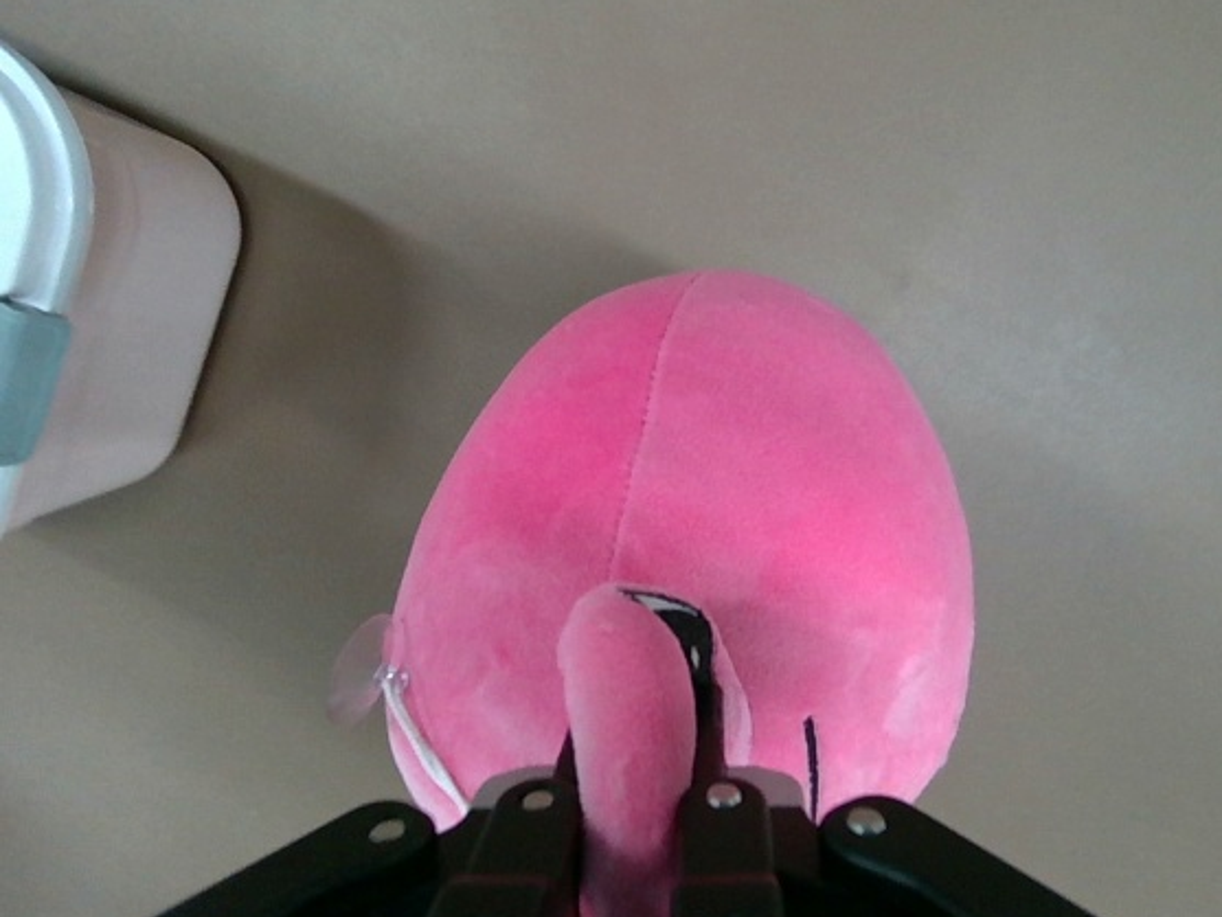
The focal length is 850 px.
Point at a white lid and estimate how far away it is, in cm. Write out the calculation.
Position in the image: (47, 176)
Endpoints: (46, 80), (46, 310)
Size in pixels = 310 - 80 = 230 px
Actual size ≈ 8.9 cm
Depth = focal length * actual size / size in pixels = 850 * 8.9 / 230 = 32.9 cm
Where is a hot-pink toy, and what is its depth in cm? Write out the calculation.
Position in the image: (709, 439)
Endpoints: (393, 750), (939, 446)
Size in pixels = sqrt((939 - 393)^2 + (750 - 446)^2) = 625 px
Actual size ≈ 14.2 cm
Depth = focal length * actual size / size in pixels = 850 * 14.2 / 625 = 19.3 cm
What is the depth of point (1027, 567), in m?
0.429
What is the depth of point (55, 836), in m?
0.529
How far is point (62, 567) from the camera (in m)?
0.502
